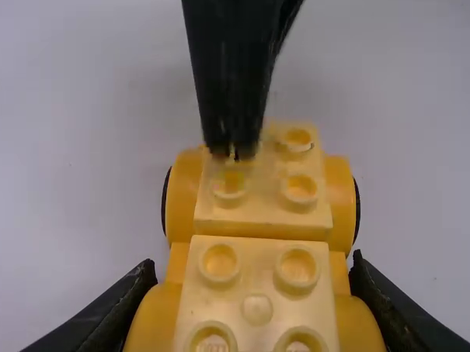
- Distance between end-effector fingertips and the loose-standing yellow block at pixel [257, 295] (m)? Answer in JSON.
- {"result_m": 0.033}
